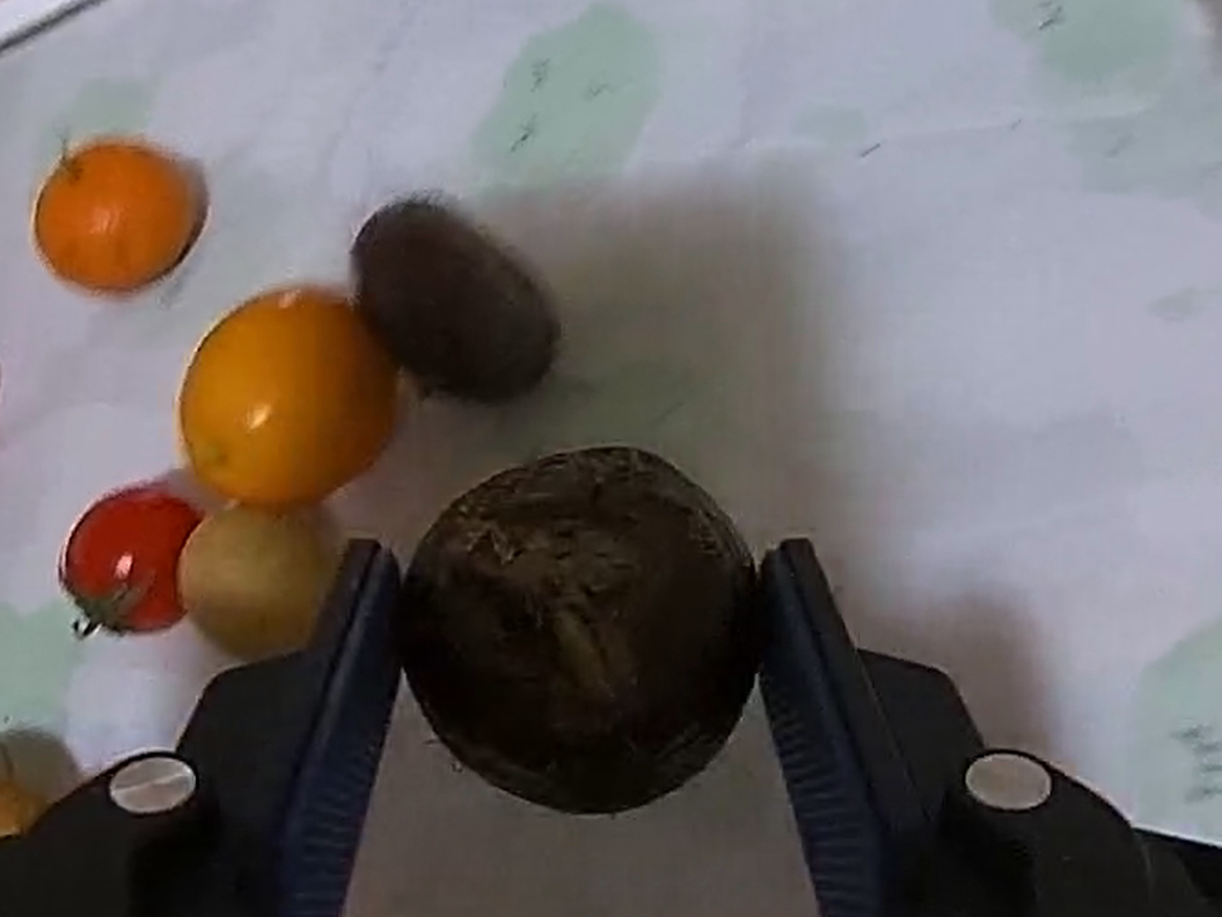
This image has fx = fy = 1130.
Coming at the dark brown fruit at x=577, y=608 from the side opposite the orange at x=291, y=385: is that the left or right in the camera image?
right

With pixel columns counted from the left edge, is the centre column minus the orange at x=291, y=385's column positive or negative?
positive

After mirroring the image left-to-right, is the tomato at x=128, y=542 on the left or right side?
right

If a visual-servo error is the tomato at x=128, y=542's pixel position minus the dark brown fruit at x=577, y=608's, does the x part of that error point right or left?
left

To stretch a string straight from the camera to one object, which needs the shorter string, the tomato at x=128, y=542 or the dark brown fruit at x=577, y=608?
the dark brown fruit

